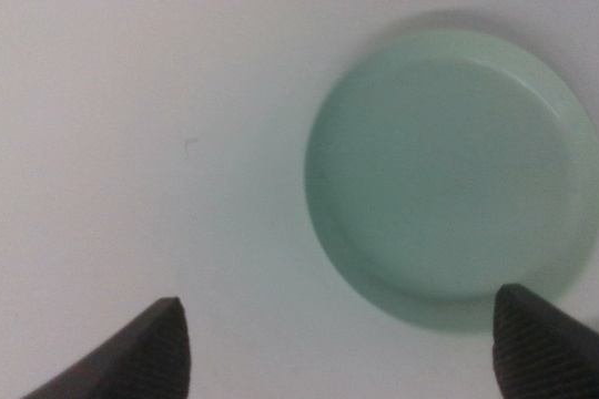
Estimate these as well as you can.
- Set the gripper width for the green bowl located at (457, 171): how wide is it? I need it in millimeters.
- 193 millimeters
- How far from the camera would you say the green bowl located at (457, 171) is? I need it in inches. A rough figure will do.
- 13 inches
